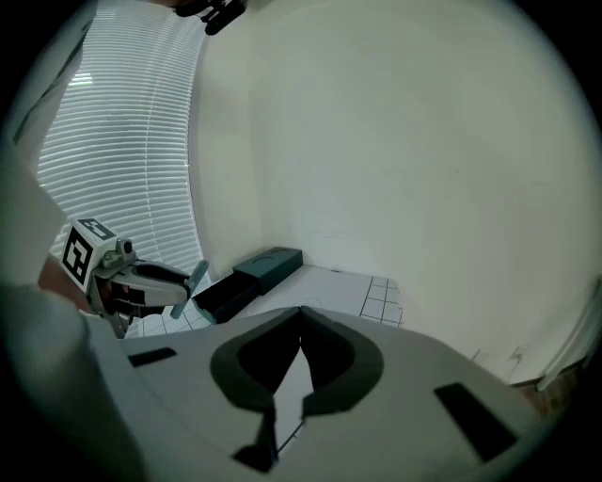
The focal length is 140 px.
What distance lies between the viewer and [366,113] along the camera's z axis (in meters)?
0.326

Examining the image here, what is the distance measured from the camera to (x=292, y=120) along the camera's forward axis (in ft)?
1.511

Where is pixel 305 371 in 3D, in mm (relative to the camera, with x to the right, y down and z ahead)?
(6, 222, 189)

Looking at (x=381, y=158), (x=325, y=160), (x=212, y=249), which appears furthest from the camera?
(x=212, y=249)

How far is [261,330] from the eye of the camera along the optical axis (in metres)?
0.065

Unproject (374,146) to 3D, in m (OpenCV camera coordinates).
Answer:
(0.214, -0.273, 0.345)

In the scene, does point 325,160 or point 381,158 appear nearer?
point 381,158

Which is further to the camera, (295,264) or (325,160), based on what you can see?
(295,264)

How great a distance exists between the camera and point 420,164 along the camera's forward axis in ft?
0.956

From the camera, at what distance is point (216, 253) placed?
524mm

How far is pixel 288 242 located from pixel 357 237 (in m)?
0.297

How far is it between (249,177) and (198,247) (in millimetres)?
391

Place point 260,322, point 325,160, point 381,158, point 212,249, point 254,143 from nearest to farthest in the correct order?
point 260,322 → point 381,158 → point 325,160 → point 212,249 → point 254,143

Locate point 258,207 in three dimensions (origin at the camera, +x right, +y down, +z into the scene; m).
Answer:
(-0.215, -0.157, 0.674)

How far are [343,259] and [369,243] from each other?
0.107 m

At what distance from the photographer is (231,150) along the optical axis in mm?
539

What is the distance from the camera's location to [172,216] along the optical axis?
0.390m

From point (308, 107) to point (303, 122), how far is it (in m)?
0.062

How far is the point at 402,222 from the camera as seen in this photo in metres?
0.359

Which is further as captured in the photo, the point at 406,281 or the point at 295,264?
the point at 295,264

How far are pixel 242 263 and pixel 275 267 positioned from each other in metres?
0.139

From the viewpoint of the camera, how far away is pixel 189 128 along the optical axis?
0.378 meters

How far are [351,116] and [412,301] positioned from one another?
630 millimetres
